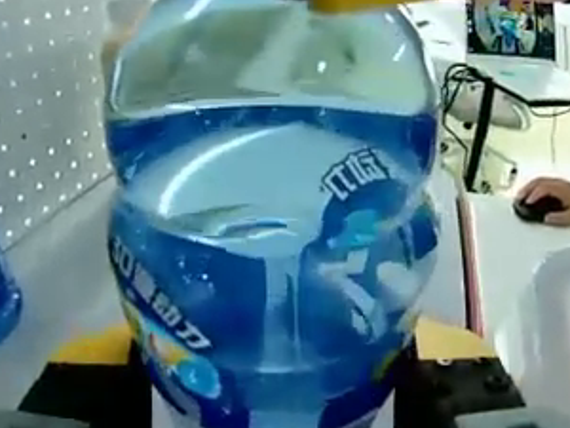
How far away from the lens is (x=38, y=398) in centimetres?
6.9

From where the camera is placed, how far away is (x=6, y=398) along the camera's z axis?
16.5 cm

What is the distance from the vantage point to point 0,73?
0.822 ft

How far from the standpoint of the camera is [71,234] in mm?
295

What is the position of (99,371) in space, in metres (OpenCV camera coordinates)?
(-0.043, 0.040, 0.085)

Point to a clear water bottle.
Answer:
(265,244)

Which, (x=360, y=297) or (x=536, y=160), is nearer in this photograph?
(x=360, y=297)

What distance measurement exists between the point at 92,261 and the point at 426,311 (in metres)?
0.23

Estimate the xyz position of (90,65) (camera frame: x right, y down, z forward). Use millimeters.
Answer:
(-197, -142, 349)

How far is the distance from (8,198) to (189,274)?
0.32m

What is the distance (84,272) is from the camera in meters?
0.26

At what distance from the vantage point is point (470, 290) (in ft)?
0.84

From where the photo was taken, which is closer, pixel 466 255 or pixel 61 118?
pixel 466 255

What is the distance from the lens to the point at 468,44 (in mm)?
819

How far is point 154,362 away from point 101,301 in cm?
19.4

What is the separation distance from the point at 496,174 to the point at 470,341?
2517 mm

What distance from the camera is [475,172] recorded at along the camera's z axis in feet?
3.71

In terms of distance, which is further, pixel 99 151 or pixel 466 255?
pixel 99 151
